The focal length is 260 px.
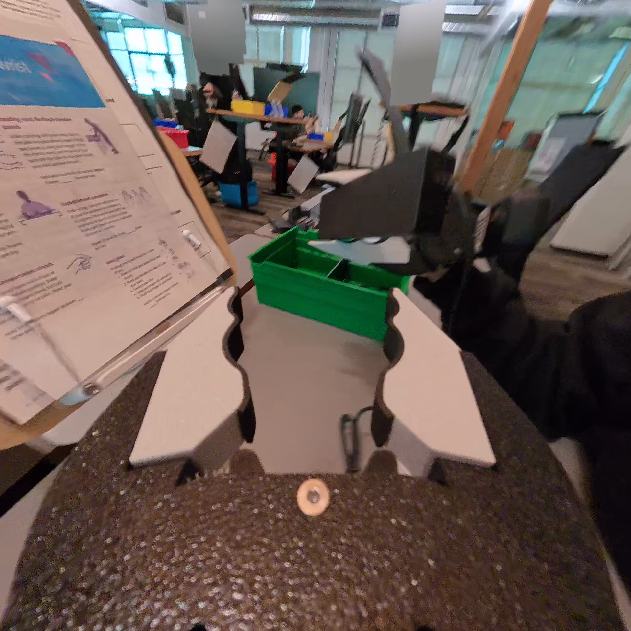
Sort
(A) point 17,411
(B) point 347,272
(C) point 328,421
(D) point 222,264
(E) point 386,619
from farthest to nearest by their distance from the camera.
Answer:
1. (B) point 347,272
2. (D) point 222,264
3. (C) point 328,421
4. (A) point 17,411
5. (E) point 386,619

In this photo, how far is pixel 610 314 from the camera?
300 millimetres

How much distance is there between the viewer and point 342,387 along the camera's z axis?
0.393 metres

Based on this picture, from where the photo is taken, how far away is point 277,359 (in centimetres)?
42.8

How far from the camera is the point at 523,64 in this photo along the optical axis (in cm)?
273.9

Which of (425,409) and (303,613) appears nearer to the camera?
(303,613)

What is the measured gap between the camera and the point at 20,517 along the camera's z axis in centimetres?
24.0

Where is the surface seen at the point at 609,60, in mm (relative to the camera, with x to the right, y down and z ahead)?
(4432, -3833, 3987)

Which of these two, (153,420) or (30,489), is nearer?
(153,420)

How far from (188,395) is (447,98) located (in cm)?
310.2

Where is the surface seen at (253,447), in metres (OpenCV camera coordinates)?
(-0.073, 0.154, 0.310)

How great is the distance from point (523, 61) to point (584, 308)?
3967 millimetres

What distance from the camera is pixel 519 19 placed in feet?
12.969

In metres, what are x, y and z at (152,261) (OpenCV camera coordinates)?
(-0.191, -0.064, 0.312)

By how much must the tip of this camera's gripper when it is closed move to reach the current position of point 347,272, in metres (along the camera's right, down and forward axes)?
(0.078, -0.091, 0.492)

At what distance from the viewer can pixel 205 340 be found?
9.5 cm

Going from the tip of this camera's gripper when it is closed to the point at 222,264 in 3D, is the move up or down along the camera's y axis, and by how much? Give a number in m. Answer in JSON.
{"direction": "up", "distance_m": 0.064}

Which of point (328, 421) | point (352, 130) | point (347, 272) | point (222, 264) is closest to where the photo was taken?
point (328, 421)

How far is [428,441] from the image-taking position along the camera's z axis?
64 millimetres

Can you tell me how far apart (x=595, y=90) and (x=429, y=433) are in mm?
6986

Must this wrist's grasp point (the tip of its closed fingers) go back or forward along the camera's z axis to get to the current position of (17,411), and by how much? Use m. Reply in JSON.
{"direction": "forward", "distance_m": 0.047}

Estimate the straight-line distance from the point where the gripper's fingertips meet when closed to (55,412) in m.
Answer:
0.250

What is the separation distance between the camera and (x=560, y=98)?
4.807 metres

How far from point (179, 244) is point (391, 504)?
377 millimetres

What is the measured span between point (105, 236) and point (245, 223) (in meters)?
2.974

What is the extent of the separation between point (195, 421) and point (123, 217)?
12.48 inches

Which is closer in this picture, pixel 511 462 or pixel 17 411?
pixel 511 462
